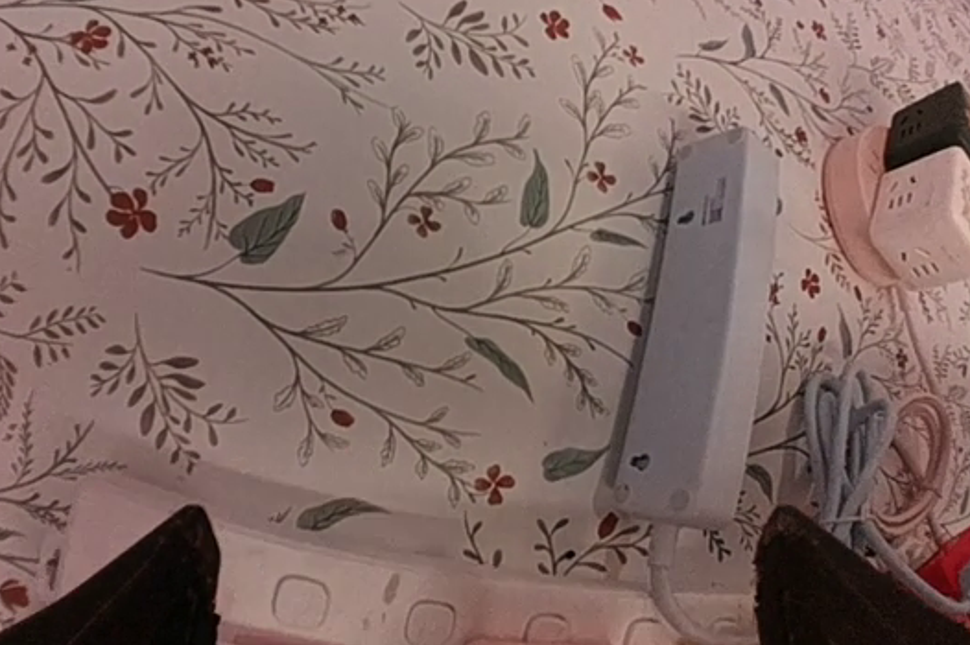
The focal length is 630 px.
> Is the pale grey power strip at pixel (699, 323) still farther away than 60 millimetres along the line the tool tip is pointing? Write 1 for yes and 0 for no.
1
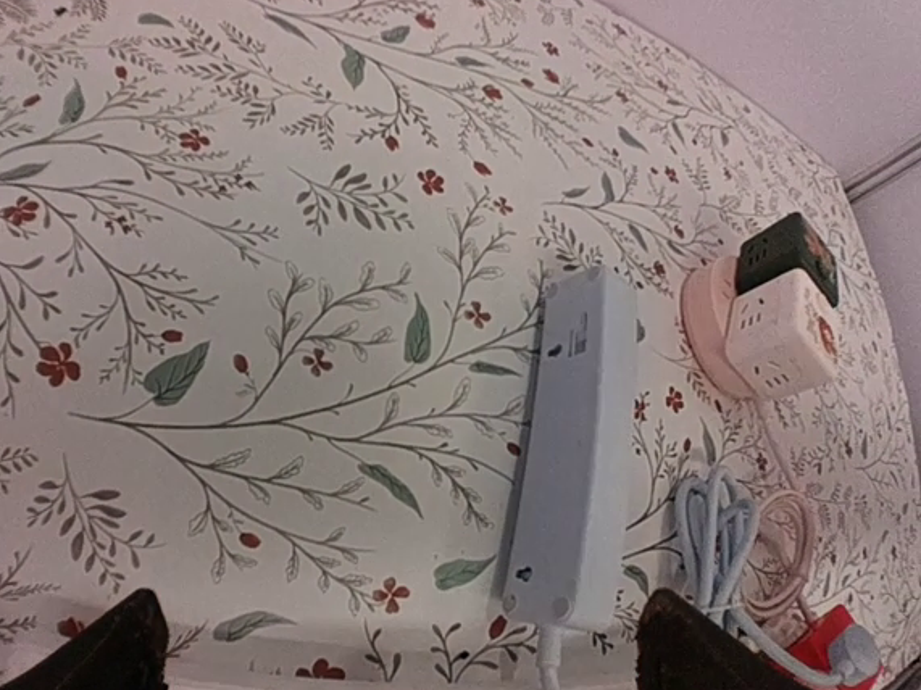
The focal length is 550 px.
> Is the blue-grey power strip at pixel (576, 437) still farther away than 60 millimetres along the line the tool tip is pointing? Write 1 for yes and 0 for no.
1
